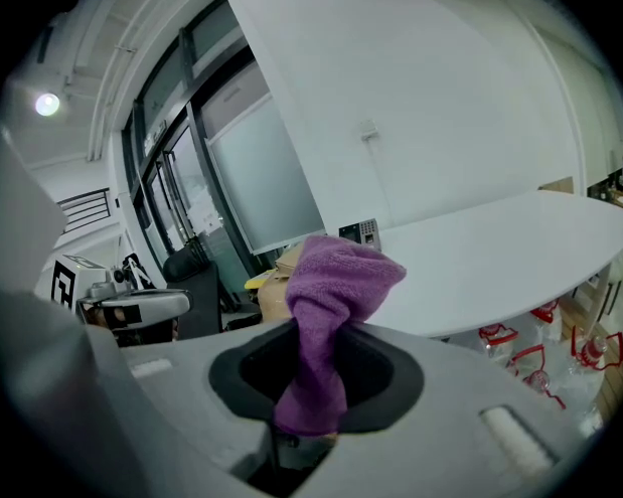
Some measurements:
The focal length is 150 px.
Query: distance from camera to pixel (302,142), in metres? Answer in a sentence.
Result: Pixel (302,142) appears at a camera distance of 0.684 m.
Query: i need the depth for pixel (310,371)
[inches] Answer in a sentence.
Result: Along the camera's viewing axis, pixel (310,371) is 3.5 in out.
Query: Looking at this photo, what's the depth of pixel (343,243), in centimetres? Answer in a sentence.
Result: Seen from the camera, pixel (343,243) lies at a depth of 10.4 cm.
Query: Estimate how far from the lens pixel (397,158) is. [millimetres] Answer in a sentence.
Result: The depth of pixel (397,158) is 596 mm.
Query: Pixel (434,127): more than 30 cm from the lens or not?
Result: yes
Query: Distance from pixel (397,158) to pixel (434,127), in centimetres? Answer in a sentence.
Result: The straight-line distance between pixel (434,127) and pixel (397,158) is 26.0 cm.
